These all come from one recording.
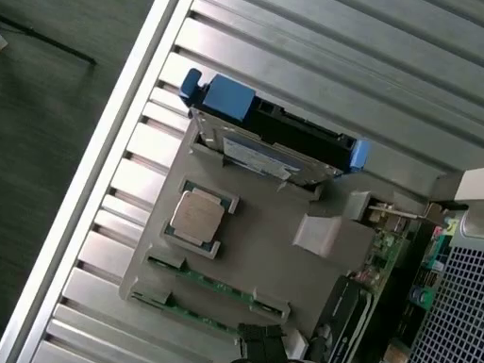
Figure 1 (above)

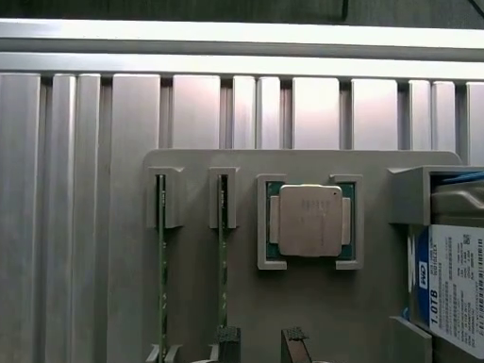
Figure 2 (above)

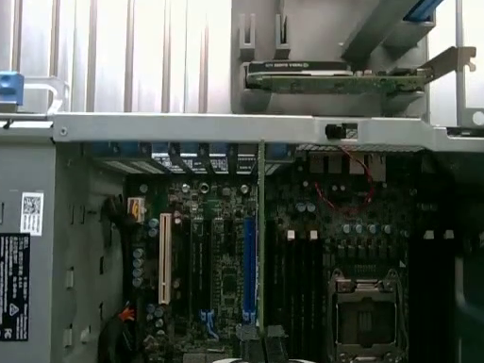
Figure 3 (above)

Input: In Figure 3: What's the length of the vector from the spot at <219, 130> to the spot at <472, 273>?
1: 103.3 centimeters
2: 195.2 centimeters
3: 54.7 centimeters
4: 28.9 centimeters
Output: 4
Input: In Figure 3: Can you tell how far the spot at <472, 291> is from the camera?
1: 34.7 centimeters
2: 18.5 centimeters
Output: 1
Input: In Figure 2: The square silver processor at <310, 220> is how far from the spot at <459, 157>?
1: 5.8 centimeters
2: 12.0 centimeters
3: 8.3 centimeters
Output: 2
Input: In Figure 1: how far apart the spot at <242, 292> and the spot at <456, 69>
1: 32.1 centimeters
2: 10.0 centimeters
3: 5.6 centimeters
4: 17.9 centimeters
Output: 1
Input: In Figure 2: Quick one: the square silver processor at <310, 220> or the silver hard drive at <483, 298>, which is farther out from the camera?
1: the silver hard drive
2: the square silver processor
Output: 2
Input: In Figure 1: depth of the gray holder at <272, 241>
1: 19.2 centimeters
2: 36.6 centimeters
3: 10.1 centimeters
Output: 2
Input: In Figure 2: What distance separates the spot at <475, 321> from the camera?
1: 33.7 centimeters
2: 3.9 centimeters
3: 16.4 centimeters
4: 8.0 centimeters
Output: 3
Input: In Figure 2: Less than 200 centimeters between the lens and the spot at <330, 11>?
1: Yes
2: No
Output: 1
